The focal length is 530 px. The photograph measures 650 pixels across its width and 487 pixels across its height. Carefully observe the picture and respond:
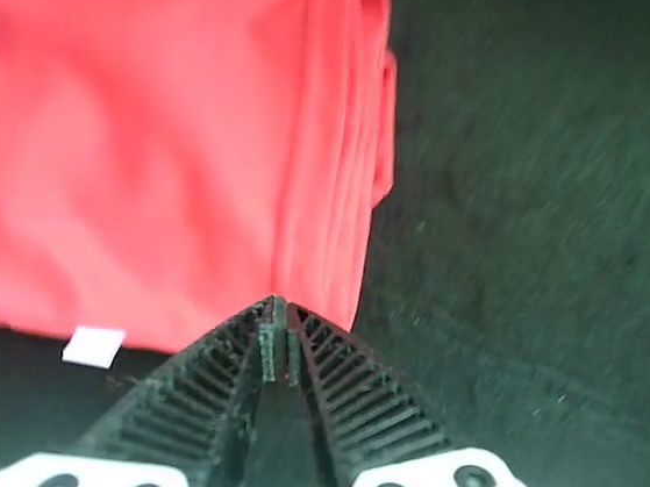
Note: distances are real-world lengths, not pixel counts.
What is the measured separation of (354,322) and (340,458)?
0.429 feet

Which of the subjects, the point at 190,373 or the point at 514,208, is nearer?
the point at 190,373

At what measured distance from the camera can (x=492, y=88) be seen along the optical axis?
209 mm

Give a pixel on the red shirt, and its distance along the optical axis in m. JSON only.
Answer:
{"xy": [133, 144], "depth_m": 0.211}

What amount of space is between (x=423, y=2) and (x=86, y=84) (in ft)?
0.458

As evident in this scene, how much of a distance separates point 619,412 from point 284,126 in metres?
0.172

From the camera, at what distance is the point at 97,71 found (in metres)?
0.211

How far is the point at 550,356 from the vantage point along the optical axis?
21.2 centimetres

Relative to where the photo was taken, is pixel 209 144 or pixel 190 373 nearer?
pixel 190 373

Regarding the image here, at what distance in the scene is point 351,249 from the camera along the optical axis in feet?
0.675

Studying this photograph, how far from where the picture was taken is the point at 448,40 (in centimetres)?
20.9

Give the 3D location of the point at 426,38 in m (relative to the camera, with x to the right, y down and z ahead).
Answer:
(0.040, -0.081, 0.209)

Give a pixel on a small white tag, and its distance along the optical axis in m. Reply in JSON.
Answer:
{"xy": [93, 344], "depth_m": 0.211}

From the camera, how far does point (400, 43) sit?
0.686 ft

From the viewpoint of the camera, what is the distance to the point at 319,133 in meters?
0.207

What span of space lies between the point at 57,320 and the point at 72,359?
0.018 m

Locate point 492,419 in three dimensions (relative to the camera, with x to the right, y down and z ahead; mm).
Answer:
(65, 68, 212)

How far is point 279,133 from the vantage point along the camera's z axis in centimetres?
21.0
